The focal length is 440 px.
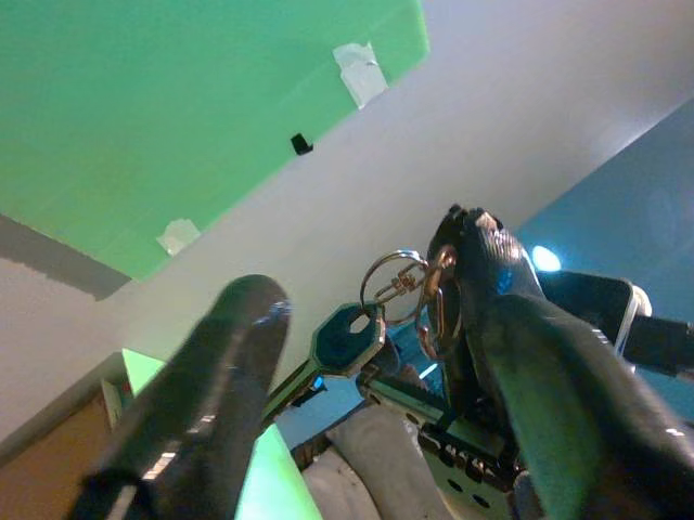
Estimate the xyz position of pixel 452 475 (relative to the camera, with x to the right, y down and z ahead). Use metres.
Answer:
(0.033, 0.070, 0.143)

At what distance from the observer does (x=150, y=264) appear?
541mm

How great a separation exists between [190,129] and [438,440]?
405mm

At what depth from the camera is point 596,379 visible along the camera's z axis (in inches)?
2.63

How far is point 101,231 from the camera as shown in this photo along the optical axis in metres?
0.463

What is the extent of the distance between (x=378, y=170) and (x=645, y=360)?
0.564 m

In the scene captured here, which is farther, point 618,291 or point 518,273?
point 618,291

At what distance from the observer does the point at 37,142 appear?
367 mm

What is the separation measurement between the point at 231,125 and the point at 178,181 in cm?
8.6

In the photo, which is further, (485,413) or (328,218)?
(328,218)

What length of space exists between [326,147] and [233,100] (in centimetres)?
16.7

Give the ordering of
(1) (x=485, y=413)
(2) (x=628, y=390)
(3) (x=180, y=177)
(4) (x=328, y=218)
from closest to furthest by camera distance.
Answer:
(2) (x=628, y=390)
(1) (x=485, y=413)
(3) (x=180, y=177)
(4) (x=328, y=218)

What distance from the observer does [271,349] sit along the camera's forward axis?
0.089 metres

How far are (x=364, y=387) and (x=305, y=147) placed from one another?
434mm

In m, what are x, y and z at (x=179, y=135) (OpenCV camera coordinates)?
(-0.175, -0.130, 0.438)

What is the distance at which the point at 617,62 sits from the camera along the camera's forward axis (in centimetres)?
85.4

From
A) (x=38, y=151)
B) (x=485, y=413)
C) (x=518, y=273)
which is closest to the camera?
(x=518, y=273)

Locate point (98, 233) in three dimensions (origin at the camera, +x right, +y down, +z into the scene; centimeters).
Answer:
(-27.3, -3.2, 46.3)

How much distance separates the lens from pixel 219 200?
53.0 centimetres

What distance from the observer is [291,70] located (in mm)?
459

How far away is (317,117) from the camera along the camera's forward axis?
20.63 inches

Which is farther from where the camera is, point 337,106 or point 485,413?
point 337,106

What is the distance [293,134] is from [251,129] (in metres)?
0.058
